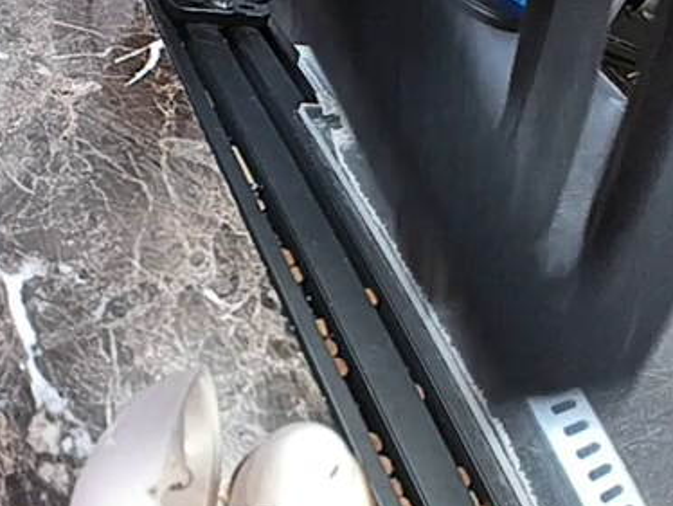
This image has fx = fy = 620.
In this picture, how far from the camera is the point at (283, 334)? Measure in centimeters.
22.8 centimeters
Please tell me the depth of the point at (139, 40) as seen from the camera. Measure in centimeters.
33.3 centimeters
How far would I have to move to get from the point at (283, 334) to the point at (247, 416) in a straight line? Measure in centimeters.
3.9 centimeters
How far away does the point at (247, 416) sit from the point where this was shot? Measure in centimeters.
19.9 centimeters
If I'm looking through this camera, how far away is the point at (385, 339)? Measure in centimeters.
24.6 centimeters
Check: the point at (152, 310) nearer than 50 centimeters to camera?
Yes
